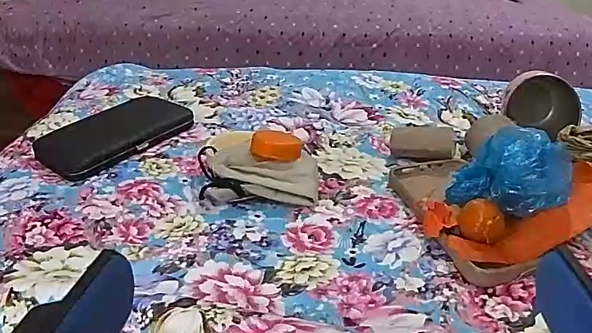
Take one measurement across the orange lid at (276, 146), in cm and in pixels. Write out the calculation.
True size ≈ 3.9 cm
Opposite edges: (250, 143), (301, 149)
Apparent size = √((301 − 250)² + (149 − 143)²) = 51 px
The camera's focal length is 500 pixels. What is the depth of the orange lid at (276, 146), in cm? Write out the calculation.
Depth = focal length × true size / apparent size = 500 × 3.9 / 51 = 38.2 cm
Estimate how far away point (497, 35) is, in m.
1.128
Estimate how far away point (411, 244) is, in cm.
31.8
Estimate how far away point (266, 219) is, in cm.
34.7
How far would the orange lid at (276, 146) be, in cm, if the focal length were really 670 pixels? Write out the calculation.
Depth = focal length × true size / apparent size = 670 × 3.9 / 51 = 51.2 cm
